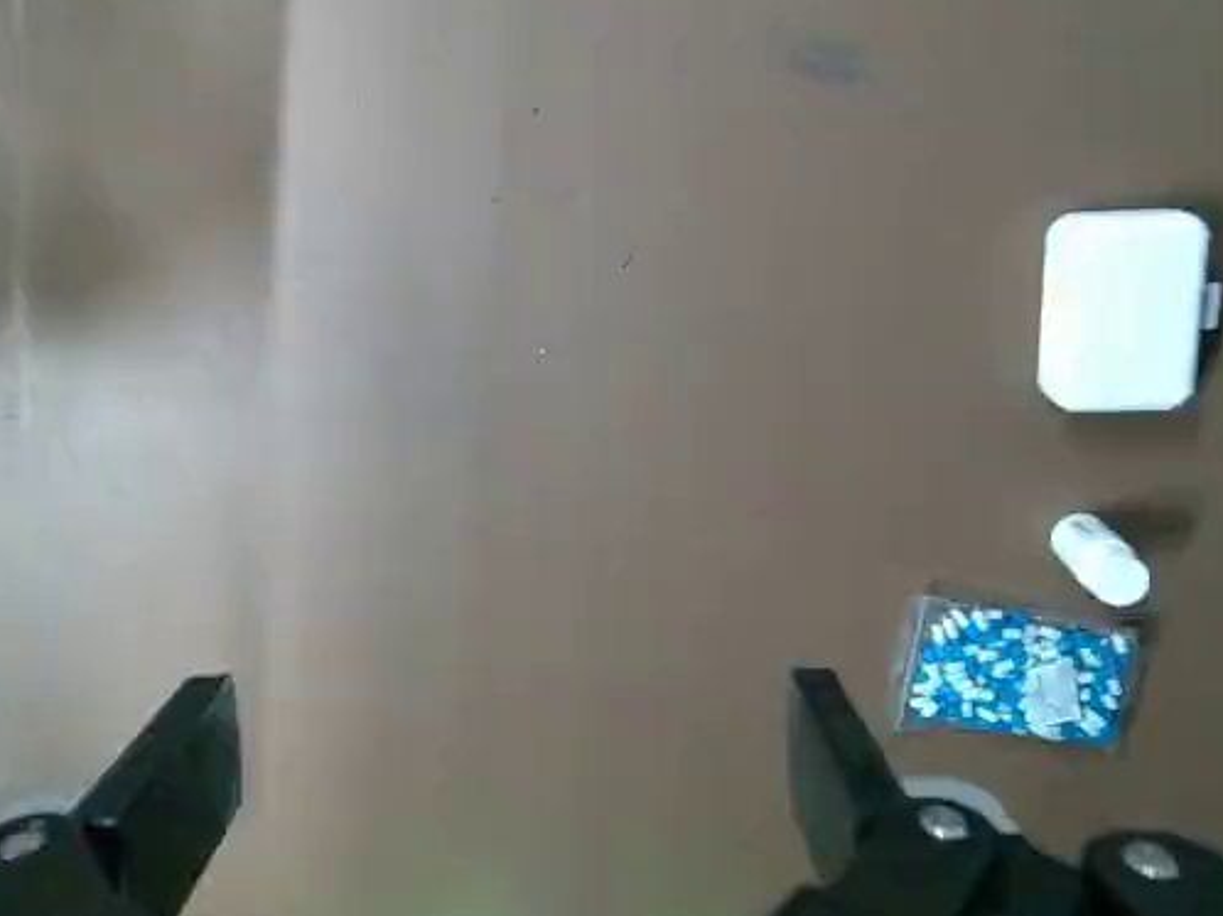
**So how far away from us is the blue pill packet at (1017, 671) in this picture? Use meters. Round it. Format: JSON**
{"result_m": 0.59}

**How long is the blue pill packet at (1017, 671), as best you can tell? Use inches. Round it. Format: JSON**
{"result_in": 6}

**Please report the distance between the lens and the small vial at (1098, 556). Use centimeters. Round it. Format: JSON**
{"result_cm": 54}

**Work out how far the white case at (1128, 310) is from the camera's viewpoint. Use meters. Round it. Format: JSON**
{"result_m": 0.51}

